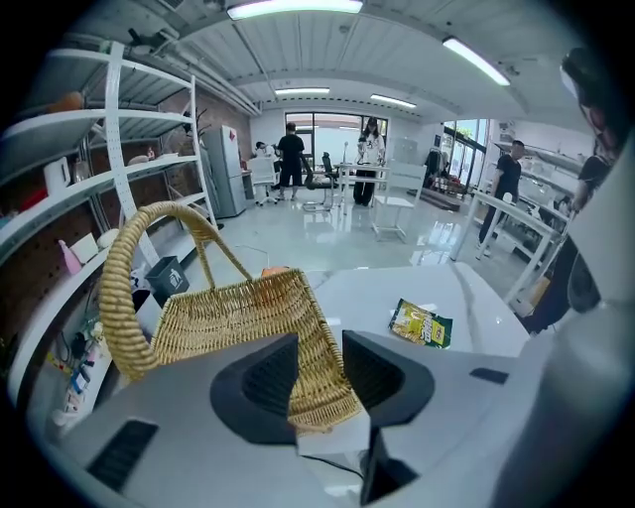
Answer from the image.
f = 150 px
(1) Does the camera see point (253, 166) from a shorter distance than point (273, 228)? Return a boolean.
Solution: false
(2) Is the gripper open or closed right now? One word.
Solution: Open
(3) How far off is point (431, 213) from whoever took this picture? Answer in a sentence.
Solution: It's about 273 cm away.
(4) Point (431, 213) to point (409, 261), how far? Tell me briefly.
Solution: Just about 229 cm.
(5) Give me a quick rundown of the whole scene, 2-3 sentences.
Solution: The gripper's black-tipped jaws are over a white table holding a woven basket with a tall handle and a small yellow and green packet. White shelving with assorted items runs along the left side. Behind is a bright room with a glossy floor, white tables and chairs, and several people standing around.
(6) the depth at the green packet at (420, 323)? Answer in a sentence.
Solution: It's about 34 cm away.
